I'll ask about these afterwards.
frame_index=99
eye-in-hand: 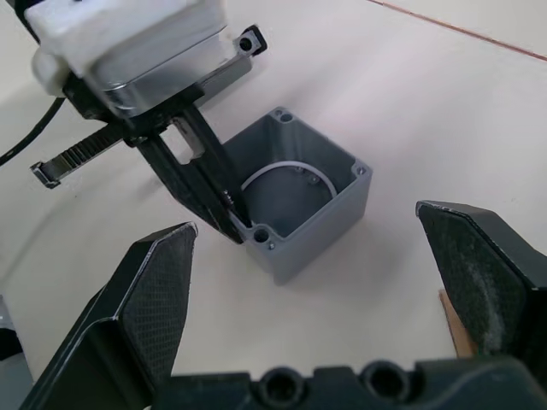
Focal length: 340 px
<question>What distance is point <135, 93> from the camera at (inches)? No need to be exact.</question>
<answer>4 inches.</answer>
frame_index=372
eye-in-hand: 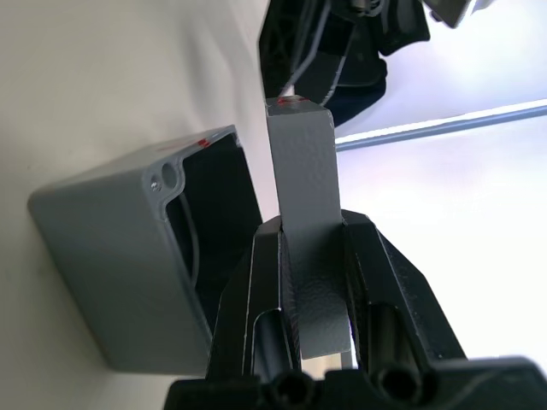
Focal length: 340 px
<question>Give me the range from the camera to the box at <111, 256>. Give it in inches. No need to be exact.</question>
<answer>4 inches or so.</answer>
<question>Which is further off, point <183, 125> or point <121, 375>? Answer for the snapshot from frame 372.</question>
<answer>The more distant is point <183, 125>.</answer>
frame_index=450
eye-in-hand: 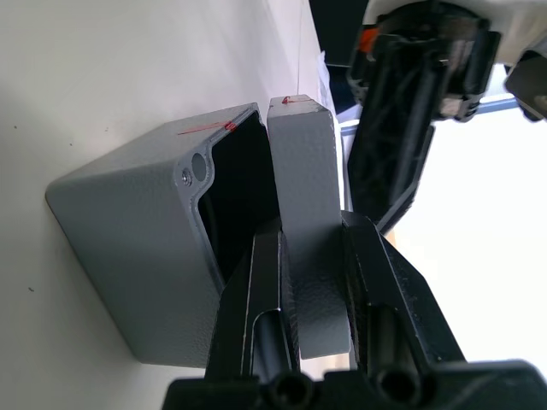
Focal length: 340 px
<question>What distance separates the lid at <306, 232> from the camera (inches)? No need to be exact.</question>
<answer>The depth is 3 inches.</answer>
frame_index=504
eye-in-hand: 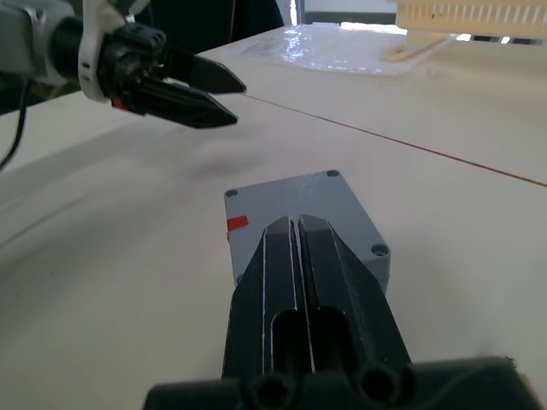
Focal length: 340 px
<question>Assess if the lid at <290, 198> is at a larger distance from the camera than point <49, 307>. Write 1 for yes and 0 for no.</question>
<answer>0</answer>
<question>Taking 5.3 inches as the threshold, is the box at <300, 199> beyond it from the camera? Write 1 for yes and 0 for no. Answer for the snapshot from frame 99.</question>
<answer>1</answer>
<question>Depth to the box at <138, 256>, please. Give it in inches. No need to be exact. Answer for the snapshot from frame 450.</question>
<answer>Around 3 inches.</answer>
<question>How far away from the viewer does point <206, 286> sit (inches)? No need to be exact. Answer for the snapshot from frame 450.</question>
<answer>3 inches, roughly.</answer>
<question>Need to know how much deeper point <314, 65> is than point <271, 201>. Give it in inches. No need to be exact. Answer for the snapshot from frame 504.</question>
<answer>I'd say 14 inches.</answer>
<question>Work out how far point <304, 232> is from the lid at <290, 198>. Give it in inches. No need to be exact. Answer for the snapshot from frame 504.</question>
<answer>My estimate is 3 inches.</answer>
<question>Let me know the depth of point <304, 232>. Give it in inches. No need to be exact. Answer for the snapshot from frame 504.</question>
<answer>About 3 inches from the camera.</answer>
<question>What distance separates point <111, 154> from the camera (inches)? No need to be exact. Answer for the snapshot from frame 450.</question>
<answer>Depth: 4 inches.</answer>
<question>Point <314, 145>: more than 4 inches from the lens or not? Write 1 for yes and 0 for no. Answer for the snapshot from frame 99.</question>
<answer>1</answer>
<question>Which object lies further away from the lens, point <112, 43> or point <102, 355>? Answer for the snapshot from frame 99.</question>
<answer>point <112, 43></answer>
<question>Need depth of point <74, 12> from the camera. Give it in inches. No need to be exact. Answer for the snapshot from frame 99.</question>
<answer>Estimated at 3 inches.</answer>
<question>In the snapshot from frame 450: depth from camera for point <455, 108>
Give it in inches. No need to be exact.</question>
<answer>6 inches or so.</answer>
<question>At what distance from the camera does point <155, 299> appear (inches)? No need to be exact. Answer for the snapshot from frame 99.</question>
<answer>Around 3 inches.</answer>
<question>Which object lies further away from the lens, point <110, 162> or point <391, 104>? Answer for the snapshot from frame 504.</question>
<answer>Point <391, 104> is the farther one.</answer>
